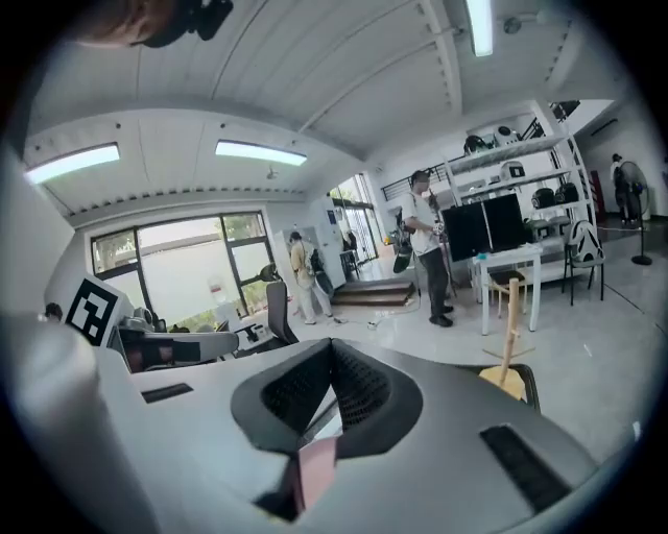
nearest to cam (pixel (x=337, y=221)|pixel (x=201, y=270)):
pixel (x=201, y=270)
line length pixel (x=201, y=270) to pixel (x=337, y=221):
3.82 meters
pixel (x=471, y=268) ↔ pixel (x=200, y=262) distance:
4.49 meters
